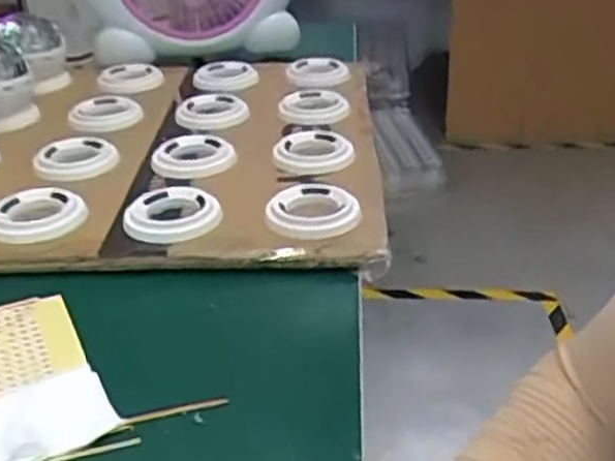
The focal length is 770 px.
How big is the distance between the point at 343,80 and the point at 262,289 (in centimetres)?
42.7

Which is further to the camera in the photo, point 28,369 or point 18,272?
point 18,272

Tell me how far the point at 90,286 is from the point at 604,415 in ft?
1.208

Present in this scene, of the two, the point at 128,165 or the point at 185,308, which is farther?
the point at 128,165

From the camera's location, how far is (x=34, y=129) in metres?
0.911

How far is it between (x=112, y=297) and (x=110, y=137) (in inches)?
10.82

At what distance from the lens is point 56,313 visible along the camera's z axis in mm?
529

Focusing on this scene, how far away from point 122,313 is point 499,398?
1537mm

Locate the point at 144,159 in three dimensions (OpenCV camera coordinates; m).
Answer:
(-0.158, -0.069, 0.750)

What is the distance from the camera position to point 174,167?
690 mm

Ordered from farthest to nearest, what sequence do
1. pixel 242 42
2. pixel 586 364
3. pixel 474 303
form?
pixel 474 303 > pixel 242 42 > pixel 586 364

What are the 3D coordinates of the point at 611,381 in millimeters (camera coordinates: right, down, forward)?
(134, 67, 336)

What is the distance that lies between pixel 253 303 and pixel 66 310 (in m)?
0.134

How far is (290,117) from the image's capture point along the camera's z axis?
2.644 ft

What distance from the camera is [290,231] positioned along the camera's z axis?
0.569m

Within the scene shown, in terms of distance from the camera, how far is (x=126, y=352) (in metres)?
0.570

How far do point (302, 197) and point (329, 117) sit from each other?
230mm

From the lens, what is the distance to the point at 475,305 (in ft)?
6.839

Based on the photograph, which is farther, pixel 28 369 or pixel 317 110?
pixel 317 110

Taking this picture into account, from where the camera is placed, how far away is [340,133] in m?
0.741

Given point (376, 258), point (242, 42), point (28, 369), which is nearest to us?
point (28, 369)

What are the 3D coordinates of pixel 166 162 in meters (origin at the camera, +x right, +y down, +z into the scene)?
(-0.126, -0.061, 0.695)

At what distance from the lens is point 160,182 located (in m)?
0.657
